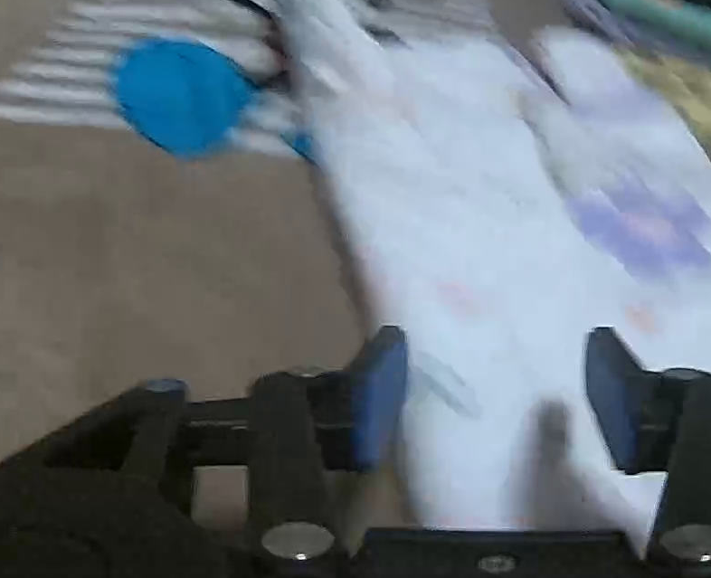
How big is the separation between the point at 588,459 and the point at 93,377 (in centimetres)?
15.5

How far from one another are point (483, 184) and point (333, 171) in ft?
0.216

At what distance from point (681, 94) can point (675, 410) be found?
1.462 feet

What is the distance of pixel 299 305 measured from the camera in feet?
0.811

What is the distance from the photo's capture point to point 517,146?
31.5cm

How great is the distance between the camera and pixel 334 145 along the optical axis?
295 millimetres

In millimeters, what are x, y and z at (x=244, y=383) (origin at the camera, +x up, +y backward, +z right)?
(-31, -217, -37)

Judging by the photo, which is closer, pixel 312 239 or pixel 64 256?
pixel 64 256

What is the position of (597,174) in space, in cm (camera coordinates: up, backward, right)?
(5.3, -30.0, 11.3)

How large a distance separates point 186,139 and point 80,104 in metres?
0.063

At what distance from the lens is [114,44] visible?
363 mm

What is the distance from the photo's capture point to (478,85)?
357mm

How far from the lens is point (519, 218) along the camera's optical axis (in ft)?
0.895

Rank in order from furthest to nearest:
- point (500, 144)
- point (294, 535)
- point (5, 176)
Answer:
1. point (500, 144)
2. point (5, 176)
3. point (294, 535)

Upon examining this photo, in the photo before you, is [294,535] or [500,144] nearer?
[294,535]

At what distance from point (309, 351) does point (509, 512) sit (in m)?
0.089

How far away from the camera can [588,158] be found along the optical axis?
311mm

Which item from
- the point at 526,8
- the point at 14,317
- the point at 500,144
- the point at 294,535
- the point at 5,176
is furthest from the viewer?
the point at 526,8

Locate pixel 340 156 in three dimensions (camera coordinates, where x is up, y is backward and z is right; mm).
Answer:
(57, -290, -7)

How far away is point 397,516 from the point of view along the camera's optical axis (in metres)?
0.189

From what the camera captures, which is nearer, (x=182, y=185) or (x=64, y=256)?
(x=64, y=256)

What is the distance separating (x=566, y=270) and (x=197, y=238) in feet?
0.473

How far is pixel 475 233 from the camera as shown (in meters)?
0.263
